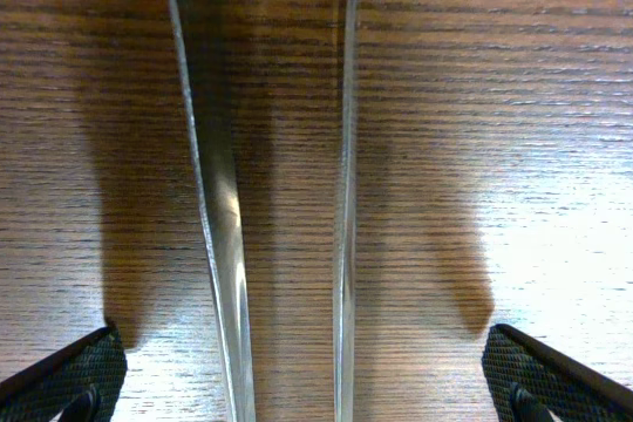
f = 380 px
I need to center on the long shiny metal handle seen at (239, 382). Shift left or right?
Answer: left
Using the camera on my hand, how far up or down is the long shiny metal handle seen at (239, 382) from where I point? A rough figure will do.
Answer: 0.02 m down
